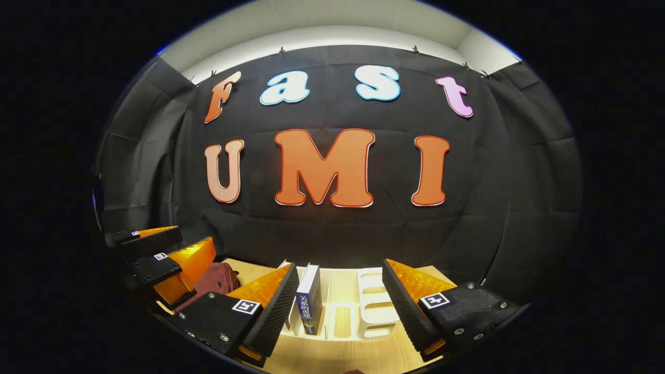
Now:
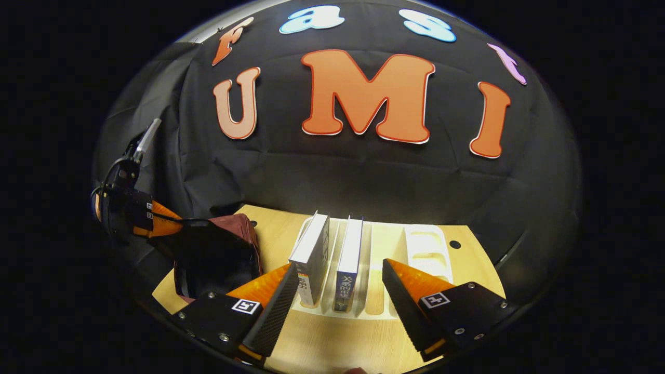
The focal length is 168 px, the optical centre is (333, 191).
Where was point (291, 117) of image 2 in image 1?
[266, 188]
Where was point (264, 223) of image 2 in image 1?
[245, 274]
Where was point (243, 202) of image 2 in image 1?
[226, 256]
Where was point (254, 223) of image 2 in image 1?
[236, 273]
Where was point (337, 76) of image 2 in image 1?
[300, 155]
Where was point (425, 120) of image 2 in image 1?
[368, 186]
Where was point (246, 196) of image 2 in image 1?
[229, 251]
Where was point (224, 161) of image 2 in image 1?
[211, 219]
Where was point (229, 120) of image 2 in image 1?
[217, 184]
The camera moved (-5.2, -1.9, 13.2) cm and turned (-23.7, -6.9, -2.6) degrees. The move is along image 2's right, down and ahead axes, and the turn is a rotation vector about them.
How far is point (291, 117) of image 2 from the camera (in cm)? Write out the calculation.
Match in image 1: (266, 188)
Lens distortion: too large to triangulate
Depth by eye ≈ 45.0 cm
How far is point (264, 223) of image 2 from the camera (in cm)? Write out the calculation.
Match in image 1: (245, 274)
Lens distortion: too large to triangulate
Depth by eye ≈ 65.4 cm
